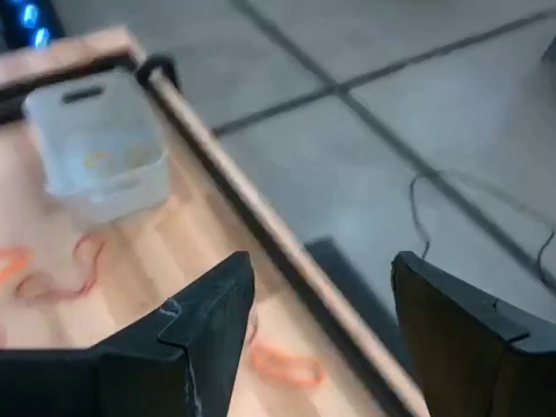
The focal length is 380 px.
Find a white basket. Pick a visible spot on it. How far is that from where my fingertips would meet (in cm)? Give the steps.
Where the fingertips would meet: at (328, 270), depth ≈ 10.9 cm
White basket: at (92, 117), depth ≈ 55.5 cm
Ahead = object depth − fingertip depth = 55.5 − 10.9 = 44.6 cm
Right of the fingertips ≈ -30.6 cm
Down from the fingertips ≈ -14.9 cm
Straight-line distance = √(ahead² + right² + down²) = √(44.6² + (-30.6)² + (-14.9)²) = 56.1 cm
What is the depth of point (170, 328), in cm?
6.3
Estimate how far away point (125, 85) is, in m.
0.54
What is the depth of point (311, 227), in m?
1.52
